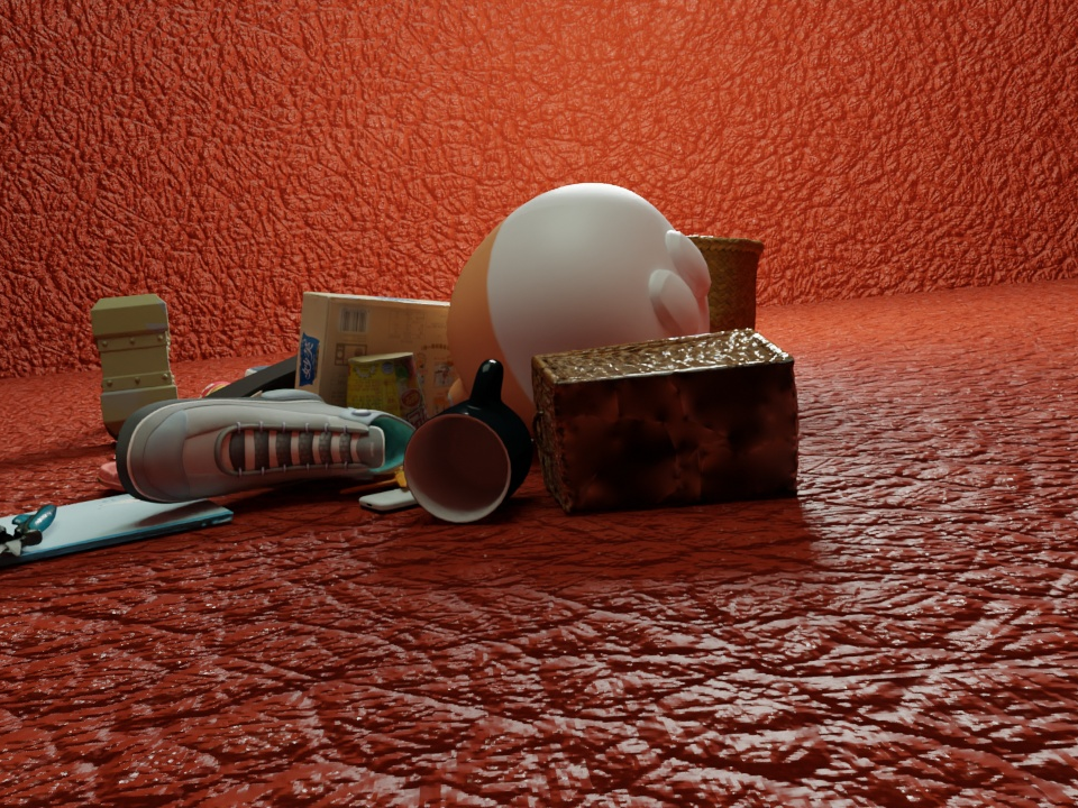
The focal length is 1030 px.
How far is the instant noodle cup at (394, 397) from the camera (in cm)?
104.3
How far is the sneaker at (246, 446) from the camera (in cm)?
89.1
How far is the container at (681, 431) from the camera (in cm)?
80.6
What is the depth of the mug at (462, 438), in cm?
80.7
